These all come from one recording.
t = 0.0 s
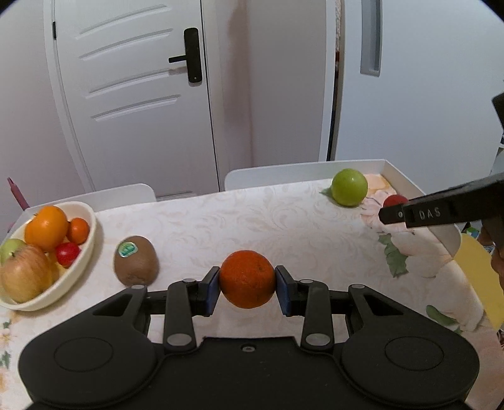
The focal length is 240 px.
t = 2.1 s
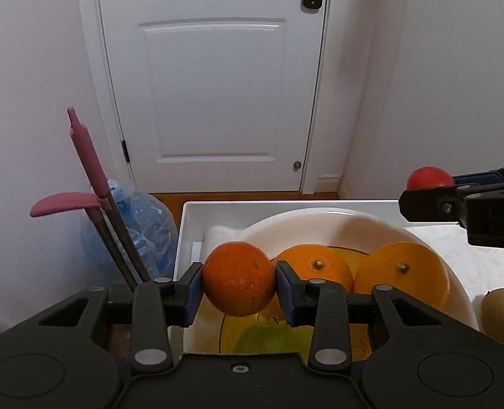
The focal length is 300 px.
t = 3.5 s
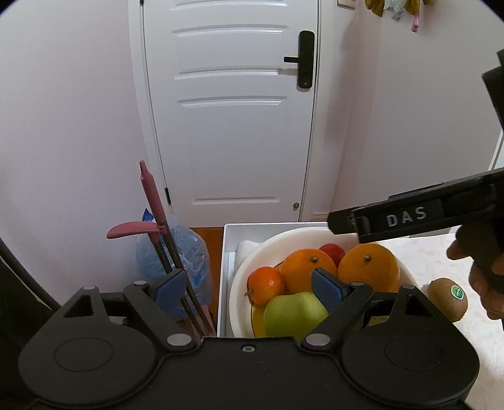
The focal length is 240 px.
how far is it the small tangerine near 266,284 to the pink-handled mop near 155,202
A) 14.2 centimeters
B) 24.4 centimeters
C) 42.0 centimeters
B
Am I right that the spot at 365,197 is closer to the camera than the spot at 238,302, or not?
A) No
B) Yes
A
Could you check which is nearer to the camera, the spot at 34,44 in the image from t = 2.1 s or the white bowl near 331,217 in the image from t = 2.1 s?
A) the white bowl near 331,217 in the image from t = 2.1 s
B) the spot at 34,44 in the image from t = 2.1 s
A
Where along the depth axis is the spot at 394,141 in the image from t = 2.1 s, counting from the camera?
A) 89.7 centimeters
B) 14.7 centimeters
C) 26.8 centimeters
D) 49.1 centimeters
A
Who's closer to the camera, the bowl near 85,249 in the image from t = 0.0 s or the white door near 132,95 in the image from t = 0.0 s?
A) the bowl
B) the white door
A
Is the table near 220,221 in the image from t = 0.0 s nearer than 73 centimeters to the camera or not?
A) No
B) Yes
B
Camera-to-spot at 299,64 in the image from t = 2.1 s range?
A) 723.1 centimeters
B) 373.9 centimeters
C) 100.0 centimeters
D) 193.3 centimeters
C
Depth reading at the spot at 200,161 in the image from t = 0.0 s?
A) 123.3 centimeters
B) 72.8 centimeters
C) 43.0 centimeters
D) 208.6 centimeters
A
